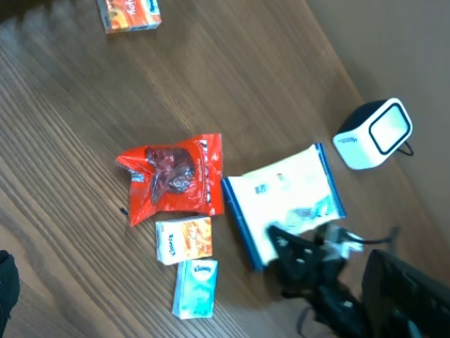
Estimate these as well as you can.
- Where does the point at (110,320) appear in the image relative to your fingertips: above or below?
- below
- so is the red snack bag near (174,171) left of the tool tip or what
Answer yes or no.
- yes
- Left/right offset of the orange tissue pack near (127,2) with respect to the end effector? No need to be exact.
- left: 0.08 metres
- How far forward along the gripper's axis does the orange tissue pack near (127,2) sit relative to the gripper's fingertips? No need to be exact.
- 0.40 metres
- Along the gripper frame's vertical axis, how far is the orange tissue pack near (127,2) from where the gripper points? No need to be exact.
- up: 0.04 metres
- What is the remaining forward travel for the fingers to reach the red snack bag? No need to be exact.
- 0.30 metres
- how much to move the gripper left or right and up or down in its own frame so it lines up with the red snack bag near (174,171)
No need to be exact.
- left: 0.02 metres, down: 0.14 metres
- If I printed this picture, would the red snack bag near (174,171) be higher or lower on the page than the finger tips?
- higher
